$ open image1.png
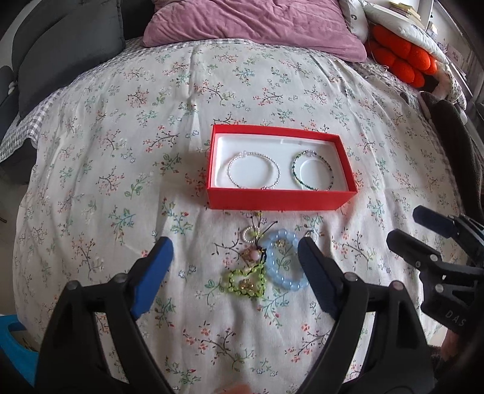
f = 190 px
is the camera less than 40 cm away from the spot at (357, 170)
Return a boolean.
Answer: true
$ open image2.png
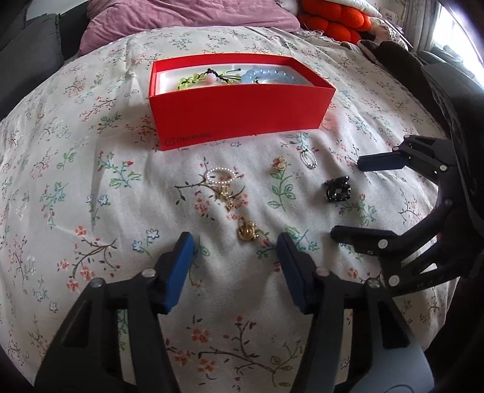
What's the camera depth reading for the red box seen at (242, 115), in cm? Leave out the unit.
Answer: 15.4
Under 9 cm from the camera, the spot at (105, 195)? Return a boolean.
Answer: false
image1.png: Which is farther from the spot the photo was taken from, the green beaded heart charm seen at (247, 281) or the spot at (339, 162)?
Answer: spot at (339, 162)
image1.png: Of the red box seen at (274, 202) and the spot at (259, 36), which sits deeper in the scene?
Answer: spot at (259, 36)
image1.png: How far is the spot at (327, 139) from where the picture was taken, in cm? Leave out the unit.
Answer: 23.9
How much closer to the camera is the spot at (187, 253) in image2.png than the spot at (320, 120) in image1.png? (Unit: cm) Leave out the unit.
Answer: 20.9
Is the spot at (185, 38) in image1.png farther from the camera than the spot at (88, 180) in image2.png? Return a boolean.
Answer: true
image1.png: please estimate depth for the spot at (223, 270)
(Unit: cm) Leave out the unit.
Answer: 20.1
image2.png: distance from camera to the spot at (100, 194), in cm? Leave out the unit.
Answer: 12.3
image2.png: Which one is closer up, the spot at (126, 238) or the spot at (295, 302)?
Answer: spot at (295, 302)
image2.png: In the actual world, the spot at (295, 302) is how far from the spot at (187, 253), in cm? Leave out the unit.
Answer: 6.4
